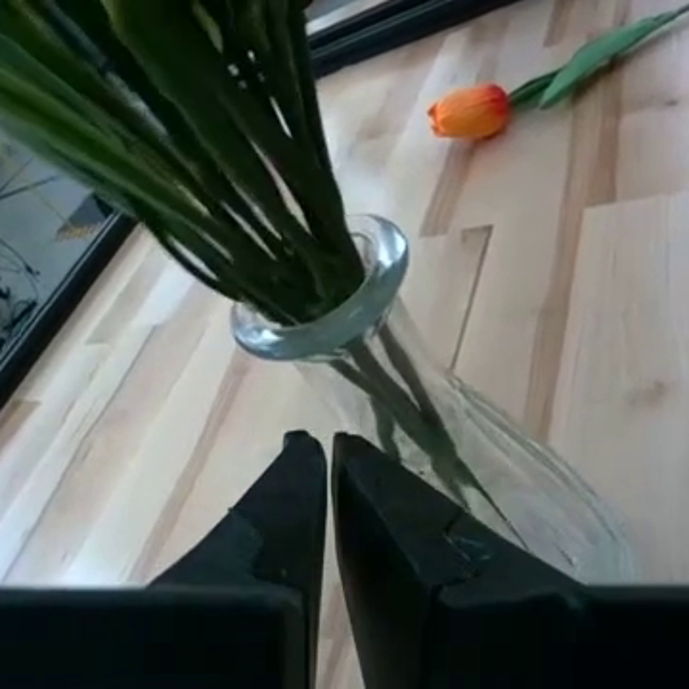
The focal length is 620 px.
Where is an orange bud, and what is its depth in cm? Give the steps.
Location: (467, 115)
Opposite edges: (429, 111), (508, 111)
Size in the image = 508 - 429 = 79 px
Actual size ≈ 4.6 cm
Depth = focal length · actual size / size in the image = 620 · 4.6 / 79 = 36.1 cm
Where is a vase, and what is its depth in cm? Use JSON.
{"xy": [400, 400], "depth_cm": 12.2}
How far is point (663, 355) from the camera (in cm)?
22.5
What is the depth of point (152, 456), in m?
0.345
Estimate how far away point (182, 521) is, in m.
0.299
